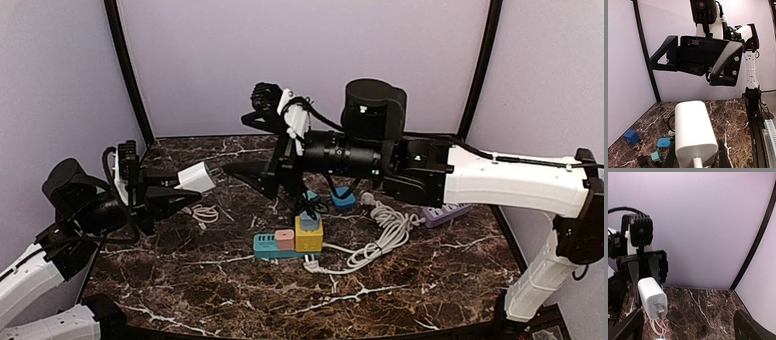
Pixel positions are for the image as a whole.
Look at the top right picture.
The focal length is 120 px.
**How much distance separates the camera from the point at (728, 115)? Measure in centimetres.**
approximately 64.7 cm

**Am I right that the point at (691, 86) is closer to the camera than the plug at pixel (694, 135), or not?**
no

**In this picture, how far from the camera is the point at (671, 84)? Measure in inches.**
approximately 39.4 in

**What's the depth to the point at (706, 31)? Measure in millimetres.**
approximately 238 mm

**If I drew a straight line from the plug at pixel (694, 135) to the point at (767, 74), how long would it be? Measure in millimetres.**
approximately 880 mm

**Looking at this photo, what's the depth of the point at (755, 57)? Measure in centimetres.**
approximately 49.5 cm

